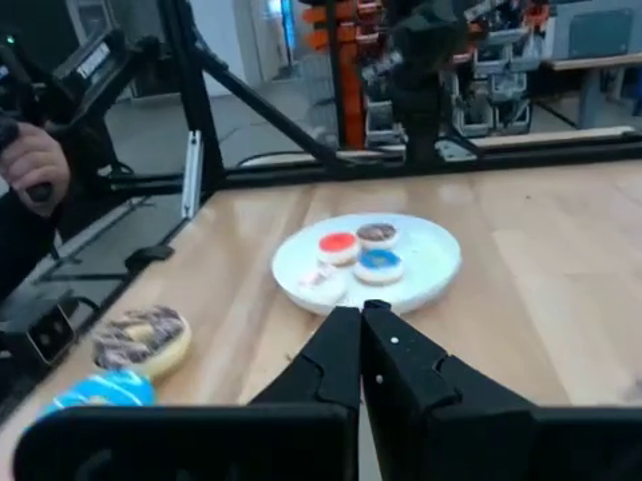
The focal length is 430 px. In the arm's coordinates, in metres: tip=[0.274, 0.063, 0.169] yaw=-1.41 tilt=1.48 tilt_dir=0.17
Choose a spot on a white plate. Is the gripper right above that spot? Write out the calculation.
White plate: at (428, 269)
Going straight down, the gripper lands: below the image
Offset right in the image ~ 0.078 m
Offset up in the image ~ 0.281 m
Image right, in the arm's axes = (cos(yaw), sin(yaw)) = (cos(-1.41), sin(-1.41)) = (0.160, -0.987)
Image up, in the arm's axes = (-sin(yaw), cos(yaw)) = (0.987, 0.160)
Move = offset right * image right + offset up * image up = 0.078 * (0.160, -0.987) + 0.281 * (0.987, 0.160) = (0.290, -0.032) m
Target = tip + move = (0.274, 0.063) + (0.290, -0.032) = (0.564, 0.031) m
Distance to move = sqrt(0.290**2 + (-0.032)**2) = 0.292 m
Lined up (within 0.02 m)? 0.292 >= 0.02, so no
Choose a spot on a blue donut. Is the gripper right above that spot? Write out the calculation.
Blue donut: at (102, 392)
Going straight down, the gripper lands: below the image
Offset right in the image ~ -0.190 m
Offset up in the image ~ 0.146 m
Image right, in the arm's axes = (cos(yaw), sin(yaw)) = (cos(-1.41), sin(-1.41)) = (0.160, -0.987)
Image up, in the arm's axes = (-sin(yaw), cos(yaw)) = (0.987, 0.160)
Move = offset right * image right + offset up * image up = -0.190 * (0.160, -0.987) + 0.146 * (0.987, 0.160) = (0.114, 0.211) m
Target = tip + move = (0.274, 0.063) + (0.114, 0.211) = (0.388, 0.274) m
Distance to move = sqrt(0.114**2 + 0.211**2) = 0.240 m
Lined up (within 0.02 m)? 0.240 >= 0.02, so no
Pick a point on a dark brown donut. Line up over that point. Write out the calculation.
Dark brown donut: at (142, 338)
Going straight down, the gripper lands: below the image
Offset right in the image ~ -0.181 m
Offset up in the image ~ 0.205 m
Image right, in the arm's axes = (cos(yaw), sin(yaw)) = (cos(-1.41), sin(-1.41)) = (0.160, -0.987)
Image up, in the arm's axes = (-sin(yaw), cos(yaw)) = (0.987, 0.160)
Move = offset right * image right + offset up * image up = -0.181 * (0.160, -0.987) + 0.205 * (0.987, 0.160) = (0.173, 0.211) m
Target = tip + move = (0.274, 0.063) + (0.173, 0.211) = (0.447, 0.274) m
Distance to move = sqrt(0.173**2 + 0.211**2) = 0.273 m
Lined up already (within 0.02 m)? 0.273 >= 0.02, so no
